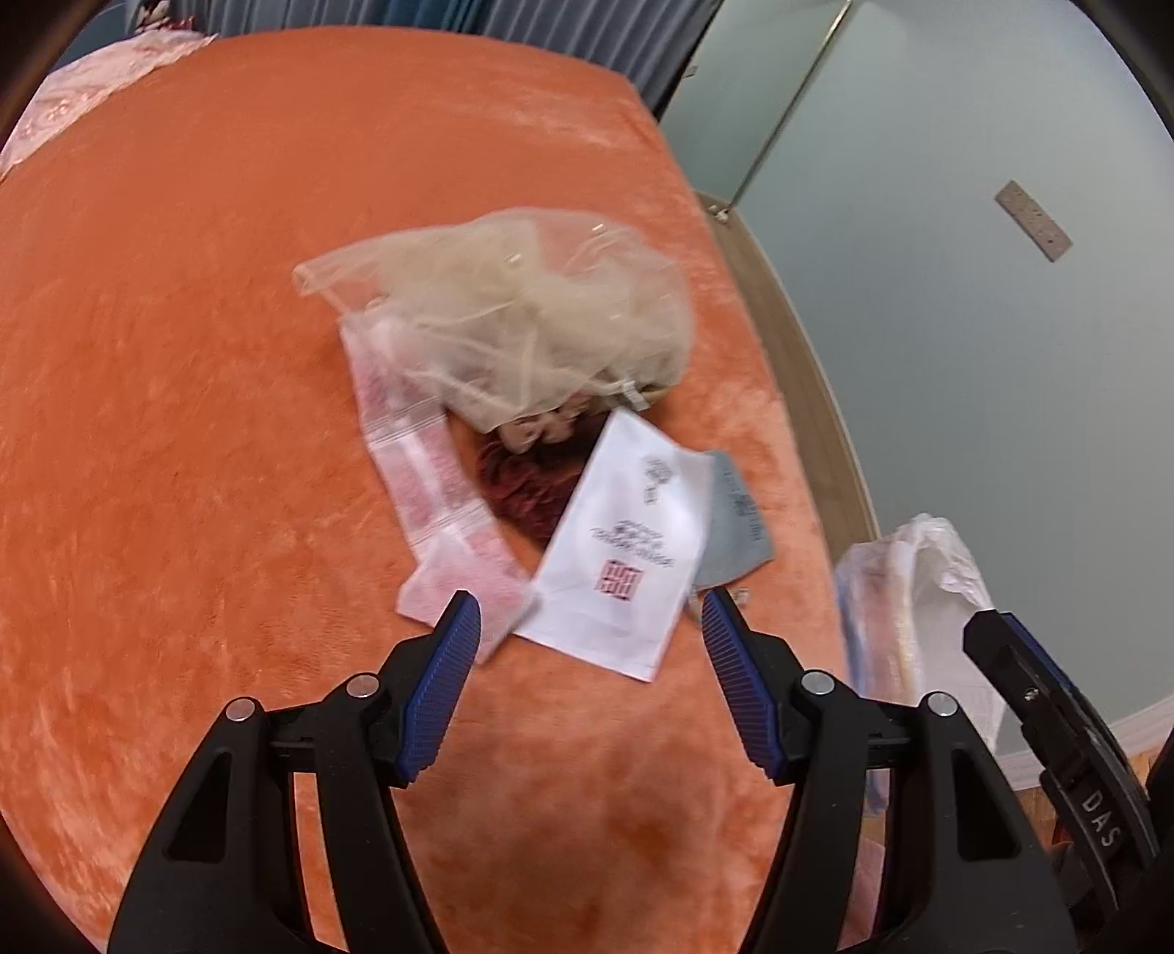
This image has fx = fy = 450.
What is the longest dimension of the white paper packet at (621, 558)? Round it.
11 centimeters.

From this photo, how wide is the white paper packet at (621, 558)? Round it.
7 centimeters.

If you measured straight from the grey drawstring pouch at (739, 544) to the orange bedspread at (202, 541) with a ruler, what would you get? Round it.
28 centimeters.

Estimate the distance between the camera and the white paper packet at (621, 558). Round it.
20 centimeters.

